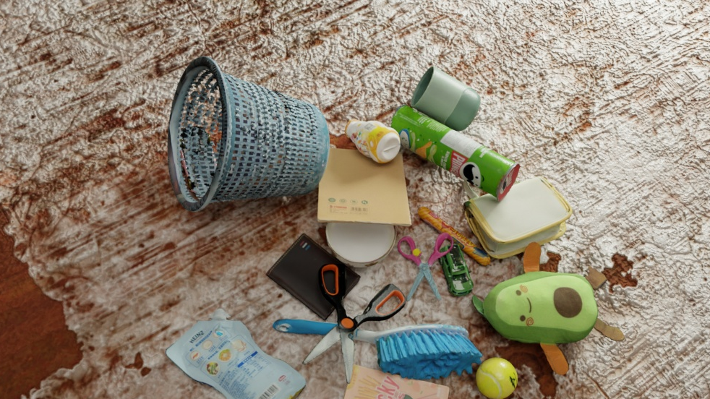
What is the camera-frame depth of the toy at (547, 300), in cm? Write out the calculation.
Edge pixels: (530, 243), (621, 340)
Actual span across the line of sight: about 21.9 cm
Apparent span = sqrt((621 - 530)^2 + (340 - 243)^2) = 133 px
Focal length: about 660 px
Distance from the camera = focal length * actual span / apparent span = 660 * 21.9 / 133 = 108.7 cm
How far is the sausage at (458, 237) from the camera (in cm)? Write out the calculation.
Edge pixels: (418, 208), (490, 263)
Actual span across the line of sight: about 15.5 cm
Apparent span = sqrt((490 - 418)^2 + (263 - 208)^2) = 91 px
Distance from the camera = focal length * actual span / apparent span = 660 * 15.5 / 91 = 112.4 cm
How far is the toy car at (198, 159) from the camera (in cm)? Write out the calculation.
Edge pixels: (195, 127), (197, 200)
Actual span across the line of sight: about 12.3 cm
Apparent span = sqrt((197 - 195)^2 + (200 - 127)^2) = 73 px
Distance from the camera = focal length * actual span / apparent span = 660 * 12.3 / 73 = 111.2 cm
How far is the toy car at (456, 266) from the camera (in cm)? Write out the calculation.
Edge pixels: (453, 244), (469, 293)
Actual span across the line of sight: about 8.7 cm
Apparent span = sqrt((469 - 453)^2 + (293 - 244)^2) = 52 px
Distance from the camera = focal length * actual span / apparent span = 660 * 8.7 / 52 = 110.4 cm
